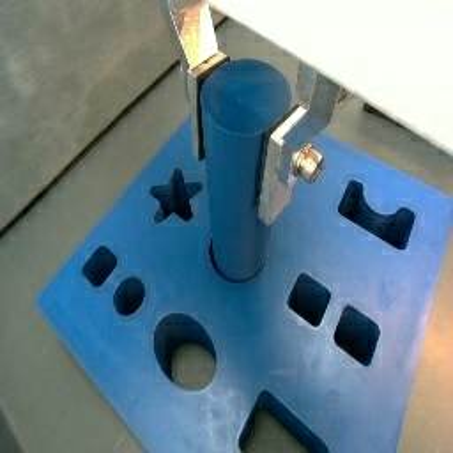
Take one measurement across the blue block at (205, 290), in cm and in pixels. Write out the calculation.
True size ≈ 25.8 cm
Edges: (56, 277), (429, 310)
Size in pixels = sqrt((429 - 56)^2 + (310 - 277)^2) = 374 px
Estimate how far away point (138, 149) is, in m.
0.333
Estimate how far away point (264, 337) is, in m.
0.175
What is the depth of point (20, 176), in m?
0.298
